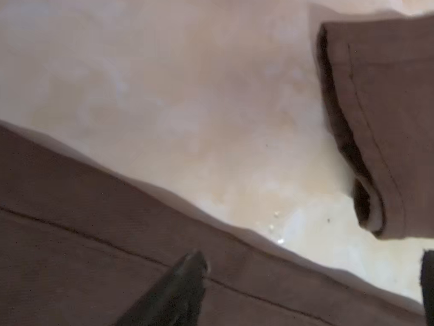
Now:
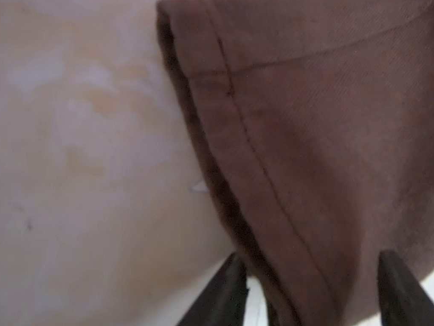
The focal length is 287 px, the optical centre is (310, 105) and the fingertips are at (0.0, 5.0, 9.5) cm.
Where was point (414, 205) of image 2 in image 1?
out of view
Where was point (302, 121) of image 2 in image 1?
[391, 101]
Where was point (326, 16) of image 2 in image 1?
[413, 38]
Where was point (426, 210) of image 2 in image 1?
out of view
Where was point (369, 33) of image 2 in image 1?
out of view
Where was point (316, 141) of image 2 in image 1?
[400, 116]
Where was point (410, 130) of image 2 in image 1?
out of view
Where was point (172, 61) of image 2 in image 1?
[324, 55]
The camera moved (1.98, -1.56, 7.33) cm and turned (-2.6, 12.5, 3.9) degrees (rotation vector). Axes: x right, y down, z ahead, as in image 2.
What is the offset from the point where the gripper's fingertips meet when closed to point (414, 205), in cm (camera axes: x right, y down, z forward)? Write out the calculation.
Same point in image 1: out of view, so can't triangulate
Estimated depth ≈ 12.8 cm
Right of the camera ≈ 4.6 cm
Down from the camera ≈ 4.2 cm
From the fingertips = (right, down, depth) − fingertips = (4.6, 4.2, 12.8) − (0.0, 5.0, 9.5) = (4.6, -0.8, 3.3) cm
Between the fingers? no
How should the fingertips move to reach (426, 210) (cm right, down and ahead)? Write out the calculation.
Same point in image 1: out of view, so can't triangulate
Estimated depth ≈ 12.8 cm
Right of the camera ≈ 5.1 cm
Down from the camera ≈ 4.4 cm
From the fingertips = (right, down, depth) − fingertips = (5.1, 4.4, 12.8) − (0.0, 5.0, 9.5) = (5.1, -0.6, 3.3) cm
Between the fingers? no
